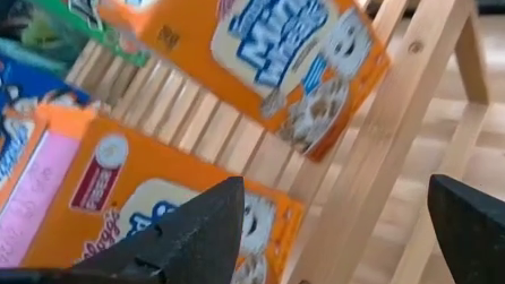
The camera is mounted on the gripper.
Laterally, the orange boxes at (254, 25) lies away from the gripper tips by 3.0 centimeters left.
In the camera picture, the jaws need to travel toward the orange boxes at (254, 25) by going up.
